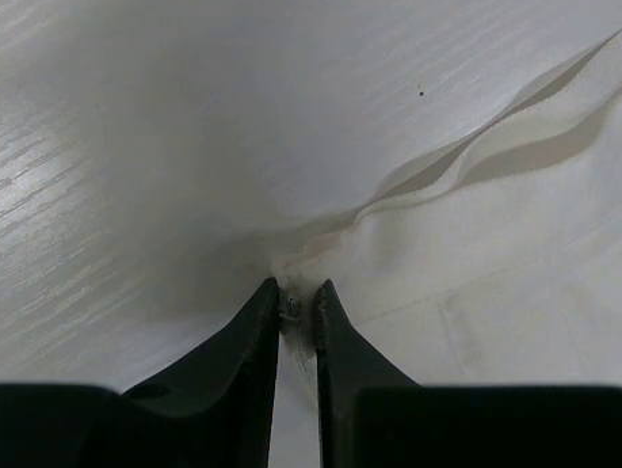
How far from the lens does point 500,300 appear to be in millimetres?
171

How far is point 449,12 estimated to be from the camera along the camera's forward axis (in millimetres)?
139

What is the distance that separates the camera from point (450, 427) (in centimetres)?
3.2

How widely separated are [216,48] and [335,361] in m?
0.08

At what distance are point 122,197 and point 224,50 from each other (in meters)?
0.04

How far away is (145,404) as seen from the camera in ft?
0.21

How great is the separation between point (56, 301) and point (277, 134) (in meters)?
0.07

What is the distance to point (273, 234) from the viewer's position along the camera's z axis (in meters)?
0.15

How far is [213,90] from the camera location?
0.13 metres

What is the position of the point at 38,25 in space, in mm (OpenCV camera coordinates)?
(-60, -46, 116)

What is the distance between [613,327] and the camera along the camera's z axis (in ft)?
0.61

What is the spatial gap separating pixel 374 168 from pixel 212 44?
0.05 m

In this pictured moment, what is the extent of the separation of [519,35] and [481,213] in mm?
51

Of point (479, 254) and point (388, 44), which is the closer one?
point (388, 44)

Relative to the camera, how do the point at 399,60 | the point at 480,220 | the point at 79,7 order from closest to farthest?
1. the point at 79,7
2. the point at 399,60
3. the point at 480,220

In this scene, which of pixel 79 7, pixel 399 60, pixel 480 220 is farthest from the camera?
pixel 480 220

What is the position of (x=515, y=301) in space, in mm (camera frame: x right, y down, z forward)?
(67, 22, 172)

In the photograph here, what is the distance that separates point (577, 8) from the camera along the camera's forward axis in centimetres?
14.8

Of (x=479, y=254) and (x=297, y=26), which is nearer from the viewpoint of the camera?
(x=297, y=26)

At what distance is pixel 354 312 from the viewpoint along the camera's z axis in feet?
0.53

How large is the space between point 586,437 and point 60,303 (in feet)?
0.44

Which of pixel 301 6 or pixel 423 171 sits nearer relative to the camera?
pixel 301 6

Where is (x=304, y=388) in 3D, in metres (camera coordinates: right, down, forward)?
(-0.002, 0.047, 0.163)
